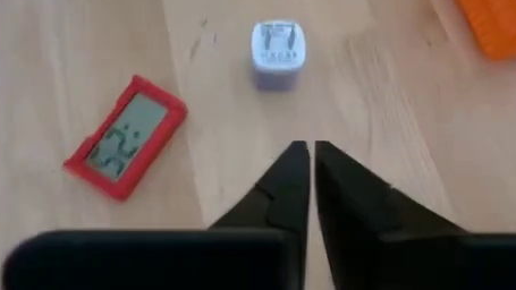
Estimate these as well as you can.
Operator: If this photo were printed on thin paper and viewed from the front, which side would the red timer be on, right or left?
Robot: left
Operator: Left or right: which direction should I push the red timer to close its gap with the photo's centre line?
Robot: right
